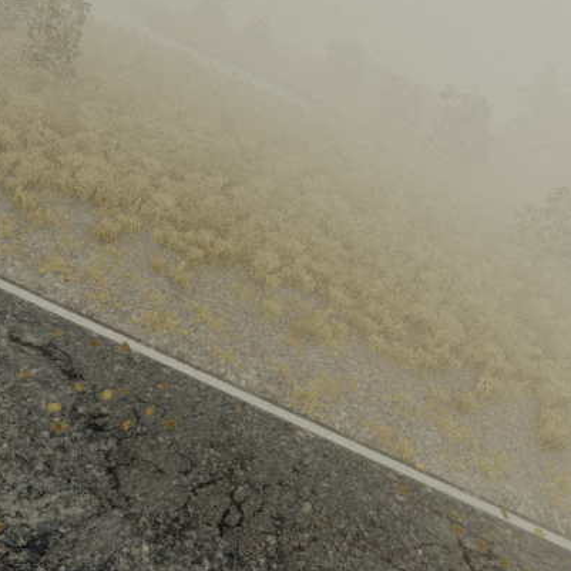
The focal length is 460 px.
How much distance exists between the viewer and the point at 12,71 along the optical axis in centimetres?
1264

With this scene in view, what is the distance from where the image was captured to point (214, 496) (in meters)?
5.06

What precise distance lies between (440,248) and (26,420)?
11358 millimetres

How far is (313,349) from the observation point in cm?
809

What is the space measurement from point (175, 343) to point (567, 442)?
21.8 feet

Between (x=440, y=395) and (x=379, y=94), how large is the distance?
2287 cm

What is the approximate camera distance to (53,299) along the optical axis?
6529 millimetres

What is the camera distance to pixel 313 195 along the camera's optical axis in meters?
12.9

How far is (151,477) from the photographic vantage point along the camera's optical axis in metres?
4.92

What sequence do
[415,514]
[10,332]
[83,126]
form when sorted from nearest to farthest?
1. [10,332]
2. [415,514]
3. [83,126]

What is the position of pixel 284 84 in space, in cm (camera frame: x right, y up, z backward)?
(-12, 1246, -2748)

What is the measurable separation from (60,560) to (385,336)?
6.72 metres

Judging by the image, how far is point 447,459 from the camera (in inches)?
286

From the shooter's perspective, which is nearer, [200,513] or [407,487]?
[200,513]

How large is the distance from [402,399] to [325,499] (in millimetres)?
2645

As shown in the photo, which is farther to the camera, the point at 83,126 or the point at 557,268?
the point at 557,268

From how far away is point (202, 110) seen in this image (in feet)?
53.1

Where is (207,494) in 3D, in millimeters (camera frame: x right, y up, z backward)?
(-865, -2249, -5039)

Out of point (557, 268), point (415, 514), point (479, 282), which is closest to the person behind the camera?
point (415, 514)

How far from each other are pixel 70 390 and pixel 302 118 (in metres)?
17.4

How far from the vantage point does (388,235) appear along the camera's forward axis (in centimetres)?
1240

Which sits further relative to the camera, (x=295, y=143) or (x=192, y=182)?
(x=295, y=143)

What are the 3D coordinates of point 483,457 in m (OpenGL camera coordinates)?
(3.04, -2.65, -7.62)
